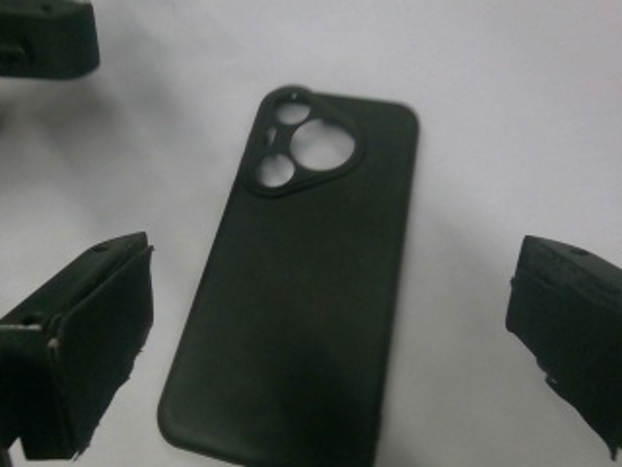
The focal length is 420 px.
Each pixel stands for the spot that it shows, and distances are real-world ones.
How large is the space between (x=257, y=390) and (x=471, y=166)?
5.32 inches

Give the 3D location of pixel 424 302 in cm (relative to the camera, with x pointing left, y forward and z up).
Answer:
(-4.5, 17.0, -2.7)

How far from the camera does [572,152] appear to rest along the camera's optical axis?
198mm

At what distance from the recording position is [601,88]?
0.21 meters

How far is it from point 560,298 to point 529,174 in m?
0.14

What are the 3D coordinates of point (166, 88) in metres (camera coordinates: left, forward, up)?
(0.080, 0.228, 0.080)

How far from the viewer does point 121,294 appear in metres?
0.07

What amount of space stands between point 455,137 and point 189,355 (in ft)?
0.51

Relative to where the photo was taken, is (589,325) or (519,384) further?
(519,384)

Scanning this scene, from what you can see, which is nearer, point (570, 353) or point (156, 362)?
point (570, 353)

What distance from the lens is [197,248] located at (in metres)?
0.18

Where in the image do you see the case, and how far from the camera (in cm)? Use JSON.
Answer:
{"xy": [313, 263], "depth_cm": 16.7}

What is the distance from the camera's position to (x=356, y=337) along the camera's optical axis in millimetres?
154

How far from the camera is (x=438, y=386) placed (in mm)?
156

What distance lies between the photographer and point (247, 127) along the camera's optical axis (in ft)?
0.70

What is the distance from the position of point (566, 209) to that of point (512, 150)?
0.04 metres

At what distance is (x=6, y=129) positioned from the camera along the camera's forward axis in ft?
0.72

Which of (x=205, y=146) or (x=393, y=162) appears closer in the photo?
(x=393, y=162)
